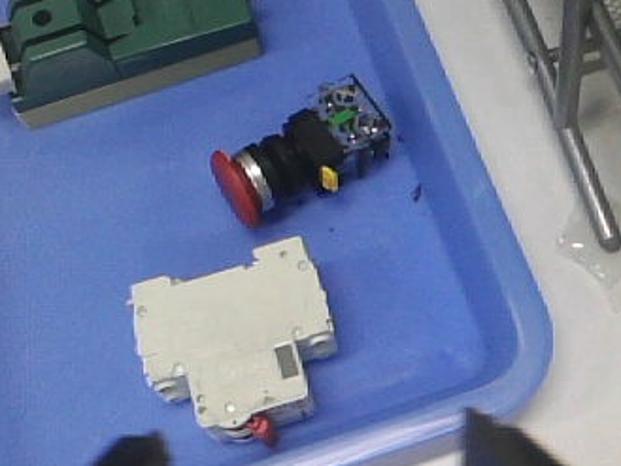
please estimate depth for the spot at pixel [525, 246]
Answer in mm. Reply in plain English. Its depth is about 403 mm.
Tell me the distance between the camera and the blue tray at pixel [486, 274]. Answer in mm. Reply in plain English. That's 375 mm.
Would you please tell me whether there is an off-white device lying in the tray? Yes, there is.
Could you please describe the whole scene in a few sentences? A blue tray with raised, rounded edges sits on a pale surface and holds several electrical-looking parts. Inside it are a red mushroom-style push button with a black body, an off-white device resembling a circuit breaker with a small red lever, and part of a dark green object. Some grey metal bars are visible outside the tray at the upper right, and dark blurry shapes appear along the bottom edge.
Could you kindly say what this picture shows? The picture shows electrical-looking components lying in a blue tray, seen from a robot's wrist or a hand-held gripper.
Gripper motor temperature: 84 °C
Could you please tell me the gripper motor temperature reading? 84 °C
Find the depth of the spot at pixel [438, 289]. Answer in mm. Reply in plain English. I'd say 396 mm.
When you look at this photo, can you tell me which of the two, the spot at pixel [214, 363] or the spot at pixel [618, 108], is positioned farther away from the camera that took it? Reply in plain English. The spot at pixel [618, 108].
